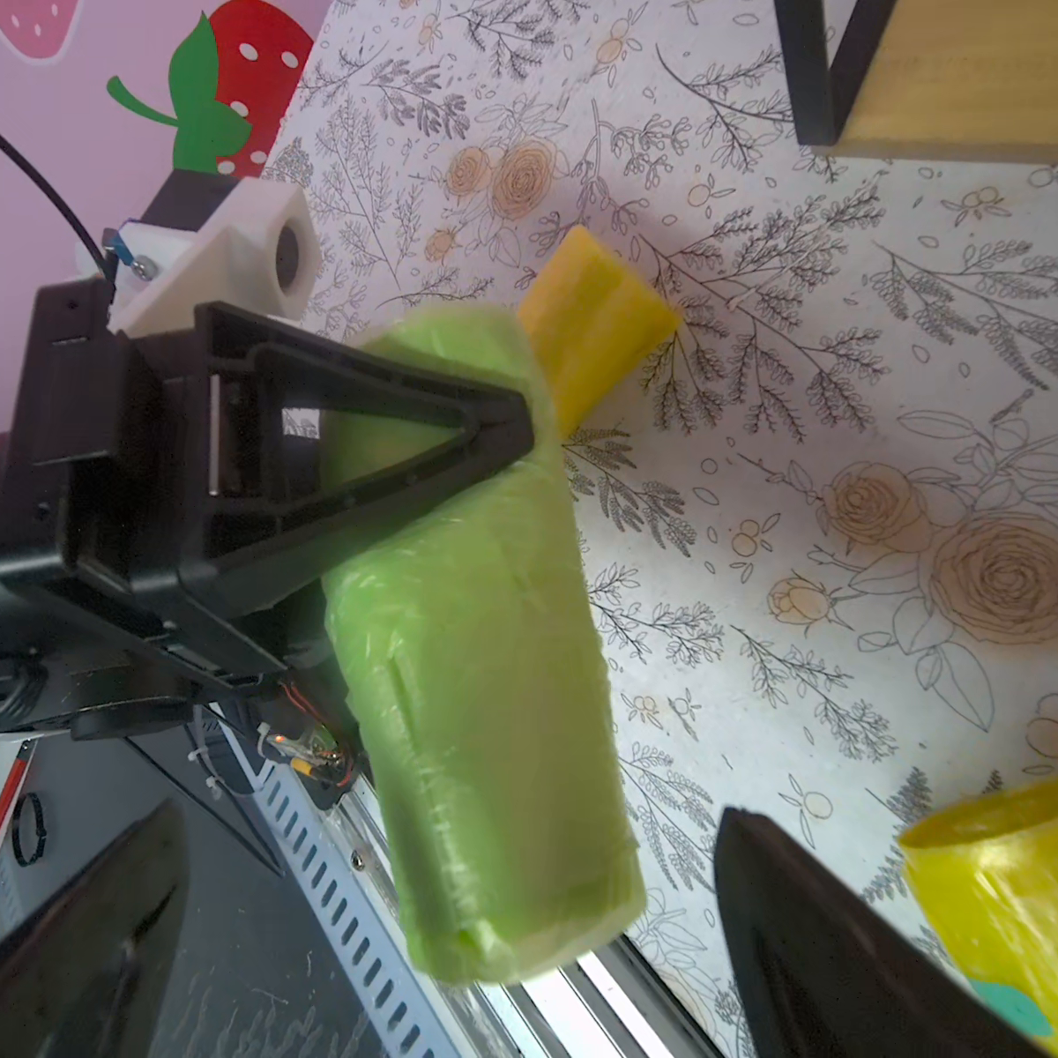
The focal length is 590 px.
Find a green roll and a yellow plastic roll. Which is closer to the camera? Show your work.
Green roll: pixel (458, 614), depth ≈ 12.3 cm
Yellow plastic roll: pixel (593, 317), depth ≈ 23.4 cm
Depths: 12.3 < 23.4
Closer to the camera: green roll
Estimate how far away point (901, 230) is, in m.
0.211
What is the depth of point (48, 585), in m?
0.115
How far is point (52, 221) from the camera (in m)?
0.449
